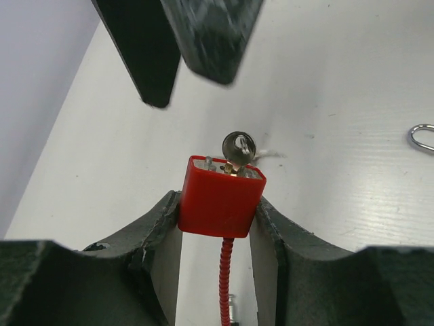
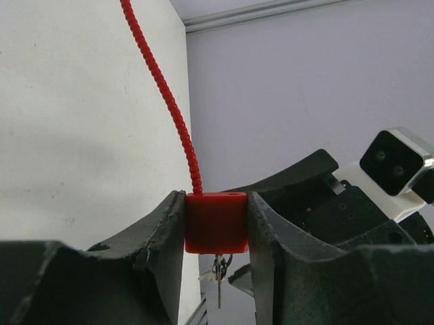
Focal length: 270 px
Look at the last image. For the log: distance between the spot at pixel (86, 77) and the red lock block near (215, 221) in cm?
26.5 cm
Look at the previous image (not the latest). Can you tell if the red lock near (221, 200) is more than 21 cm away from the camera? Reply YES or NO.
NO
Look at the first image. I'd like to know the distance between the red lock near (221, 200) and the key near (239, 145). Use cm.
2.4 cm
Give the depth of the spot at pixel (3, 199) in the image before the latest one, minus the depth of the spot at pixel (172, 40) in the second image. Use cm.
-10.1 cm
